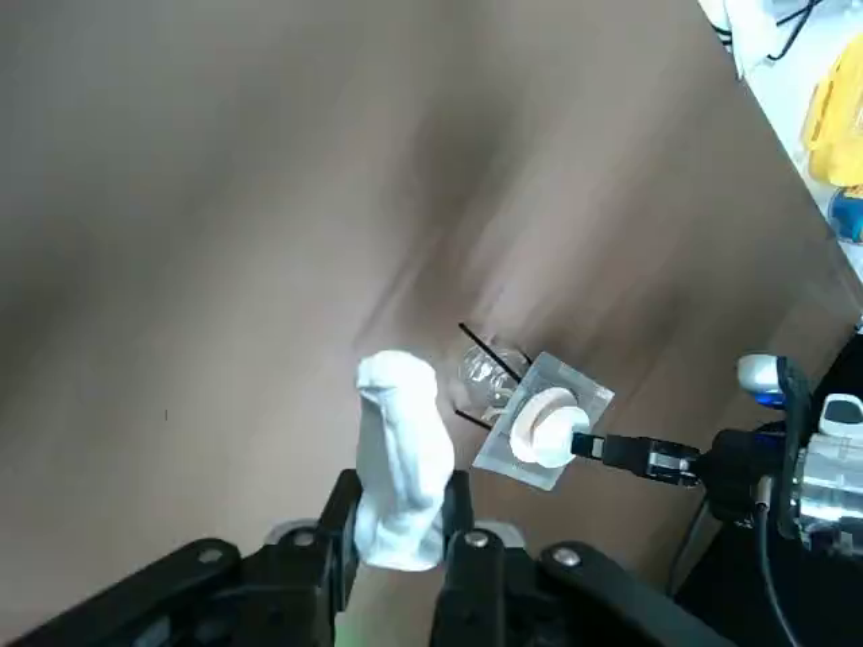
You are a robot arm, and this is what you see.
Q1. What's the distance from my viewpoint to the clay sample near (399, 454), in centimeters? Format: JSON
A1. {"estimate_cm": 13.5}

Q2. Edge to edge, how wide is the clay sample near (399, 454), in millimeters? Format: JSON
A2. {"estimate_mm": 27}

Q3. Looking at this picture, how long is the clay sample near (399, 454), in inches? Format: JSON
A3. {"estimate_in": 2.4}

